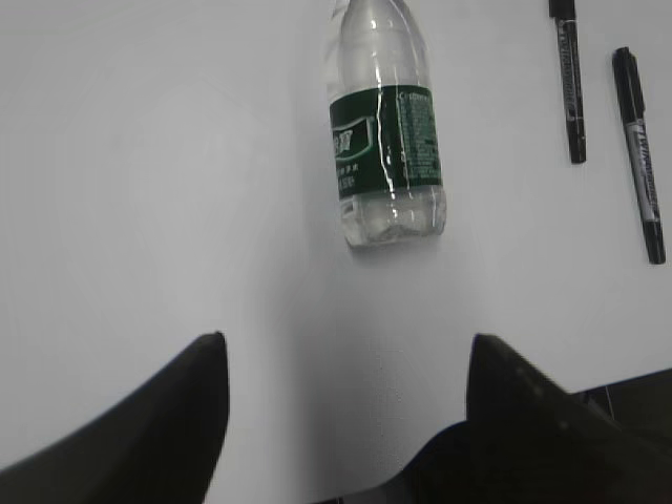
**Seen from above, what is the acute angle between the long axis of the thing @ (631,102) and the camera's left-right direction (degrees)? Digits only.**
82

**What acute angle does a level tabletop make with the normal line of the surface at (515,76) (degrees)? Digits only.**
90

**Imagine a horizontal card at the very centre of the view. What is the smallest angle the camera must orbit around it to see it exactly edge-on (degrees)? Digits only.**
85

